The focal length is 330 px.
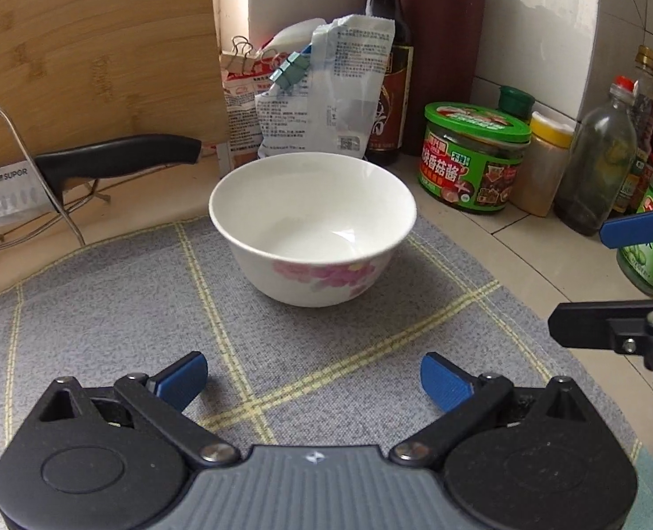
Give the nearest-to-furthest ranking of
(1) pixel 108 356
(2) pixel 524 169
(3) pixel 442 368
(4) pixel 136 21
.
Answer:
(3) pixel 442 368 < (1) pixel 108 356 < (4) pixel 136 21 < (2) pixel 524 169

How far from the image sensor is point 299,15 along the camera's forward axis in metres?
0.289

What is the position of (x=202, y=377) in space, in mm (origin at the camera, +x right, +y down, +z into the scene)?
(-53, 49, 130)

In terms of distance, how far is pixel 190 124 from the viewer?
227 mm

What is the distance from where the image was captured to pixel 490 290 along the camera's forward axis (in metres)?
0.202

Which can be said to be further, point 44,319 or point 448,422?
point 44,319

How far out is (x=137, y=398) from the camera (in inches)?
3.00

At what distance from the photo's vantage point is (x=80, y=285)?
186 mm

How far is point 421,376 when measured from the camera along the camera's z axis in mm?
144

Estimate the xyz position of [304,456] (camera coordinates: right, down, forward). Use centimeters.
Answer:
(-0.4, 3.7, 5.6)

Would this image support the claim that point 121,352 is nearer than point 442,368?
No

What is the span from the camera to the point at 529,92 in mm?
289

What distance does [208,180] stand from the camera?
298 mm

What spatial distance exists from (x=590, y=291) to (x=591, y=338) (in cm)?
17.6

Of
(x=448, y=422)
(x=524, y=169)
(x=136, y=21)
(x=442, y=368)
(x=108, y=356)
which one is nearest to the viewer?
(x=448, y=422)

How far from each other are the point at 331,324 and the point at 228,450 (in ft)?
0.399

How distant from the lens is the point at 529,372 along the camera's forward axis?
6.12 inches

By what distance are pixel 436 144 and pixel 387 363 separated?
198 millimetres

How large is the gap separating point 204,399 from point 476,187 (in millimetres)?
259

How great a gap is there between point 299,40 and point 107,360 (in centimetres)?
31.4

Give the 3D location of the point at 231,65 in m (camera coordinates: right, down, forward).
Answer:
(-0.088, -0.190, 0.263)

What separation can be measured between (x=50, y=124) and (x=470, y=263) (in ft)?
1.081

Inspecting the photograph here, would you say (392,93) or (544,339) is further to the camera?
(392,93)
